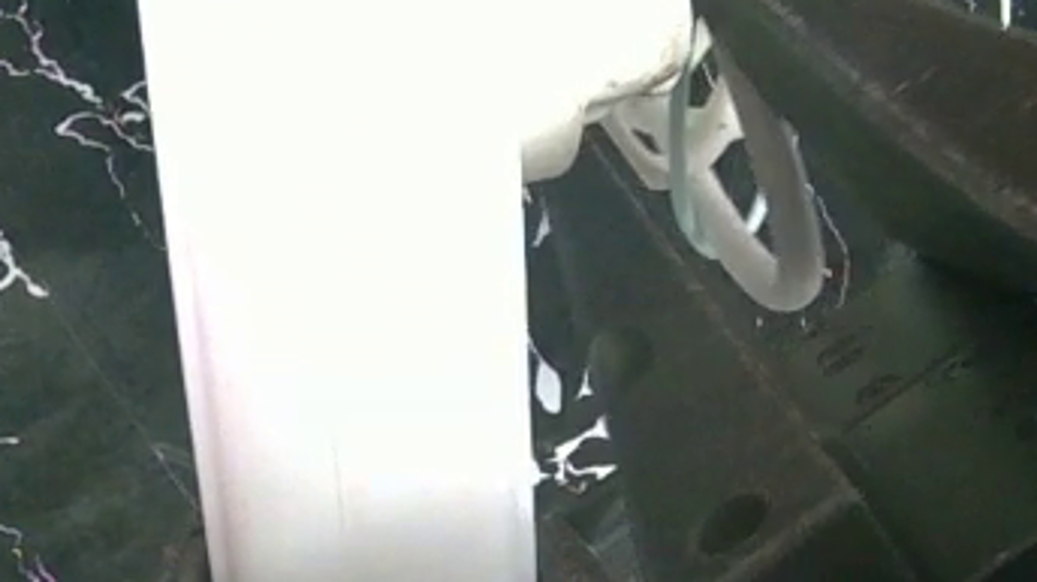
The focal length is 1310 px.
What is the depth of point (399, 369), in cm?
11.6
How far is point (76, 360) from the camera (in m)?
0.252
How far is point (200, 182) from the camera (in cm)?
11.0
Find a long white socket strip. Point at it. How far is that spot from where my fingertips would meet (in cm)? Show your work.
Where the fingertips would meet: at (374, 544), depth ≈ 14.9 cm
Long white socket strip: at (351, 104), depth ≈ 10.9 cm
Ahead = object depth - fingertip depth = 10.9 - 14.9 = -4.0 cm
Right of the fingertips ≈ -0.1 cm
Down from the fingertips ≈ -4.2 cm
Total distance = sqrt(ahead^2 + right^2 + down^2) = sqrt((-4.0)^2 + (-0.1)^2 + (-4.2)^2) = 5.8 cm
